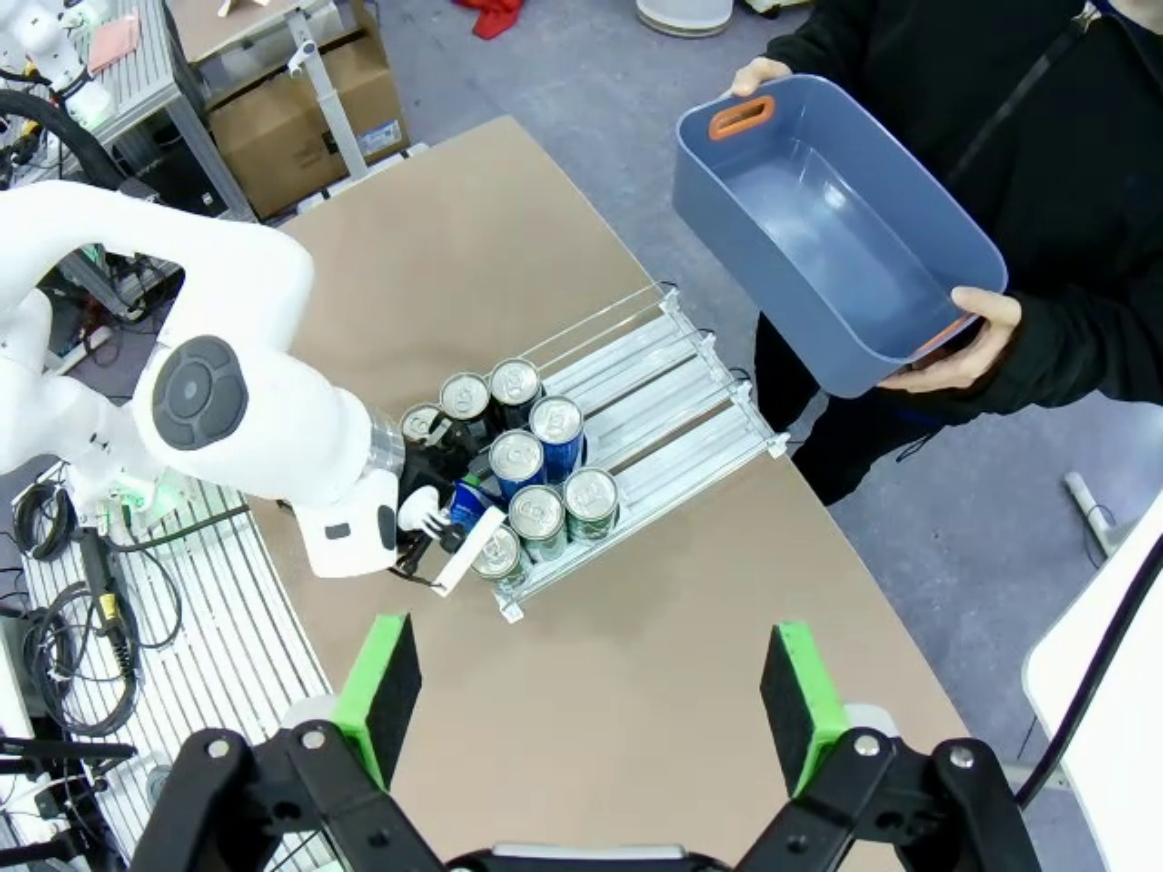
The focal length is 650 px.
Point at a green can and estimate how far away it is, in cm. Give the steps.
Location: (591, 489)
Opposite edges: (566, 504), (618, 504)
Span in the image = 618 − 566 = 52 px
True span ≈ 4.8 cm
Depth = focal length × true span / span in the image = 650 × 4.8 / 52 = 60.0 cm
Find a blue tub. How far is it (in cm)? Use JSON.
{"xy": [825, 218], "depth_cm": 58.8}
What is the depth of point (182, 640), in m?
0.82
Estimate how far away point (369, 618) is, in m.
0.70
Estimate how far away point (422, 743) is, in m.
0.66
